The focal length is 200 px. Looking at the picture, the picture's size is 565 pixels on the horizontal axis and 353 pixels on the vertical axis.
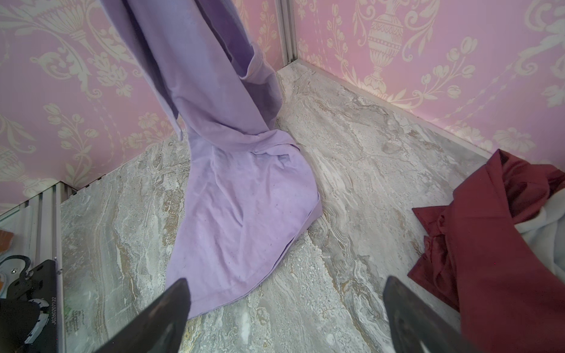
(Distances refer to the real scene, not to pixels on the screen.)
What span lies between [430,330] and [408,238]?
11.42 inches

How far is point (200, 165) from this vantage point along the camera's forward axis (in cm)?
44.0

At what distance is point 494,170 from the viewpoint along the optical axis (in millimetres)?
259

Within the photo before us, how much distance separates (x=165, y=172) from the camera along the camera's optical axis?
1.541 ft

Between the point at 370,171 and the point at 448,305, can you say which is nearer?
the point at 448,305

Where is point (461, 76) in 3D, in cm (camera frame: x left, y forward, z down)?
(-31.8, 35.4, -16.7)

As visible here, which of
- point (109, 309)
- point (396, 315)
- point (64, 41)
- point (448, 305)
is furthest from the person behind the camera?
point (64, 41)

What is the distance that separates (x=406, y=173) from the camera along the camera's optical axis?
0.371m

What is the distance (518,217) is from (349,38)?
45.8 cm

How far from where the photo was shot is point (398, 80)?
45.0cm

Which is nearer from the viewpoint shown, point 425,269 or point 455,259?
point 455,259

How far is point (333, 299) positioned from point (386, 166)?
0.785ft

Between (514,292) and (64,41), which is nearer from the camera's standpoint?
(514,292)

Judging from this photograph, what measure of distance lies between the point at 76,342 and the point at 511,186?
0.630 m

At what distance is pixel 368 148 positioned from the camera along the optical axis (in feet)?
1.357

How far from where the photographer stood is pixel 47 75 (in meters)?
0.399

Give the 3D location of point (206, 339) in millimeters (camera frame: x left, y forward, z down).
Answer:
(105, 285, 210)

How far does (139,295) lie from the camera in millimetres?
331

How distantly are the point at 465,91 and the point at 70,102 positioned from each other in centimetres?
79.3

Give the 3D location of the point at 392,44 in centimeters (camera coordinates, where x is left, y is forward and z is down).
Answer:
(-23.1, 41.9, -26.0)

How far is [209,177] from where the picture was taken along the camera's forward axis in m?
0.426

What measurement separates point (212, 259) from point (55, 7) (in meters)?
0.501

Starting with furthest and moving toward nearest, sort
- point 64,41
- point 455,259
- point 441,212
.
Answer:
point 64,41 > point 441,212 > point 455,259
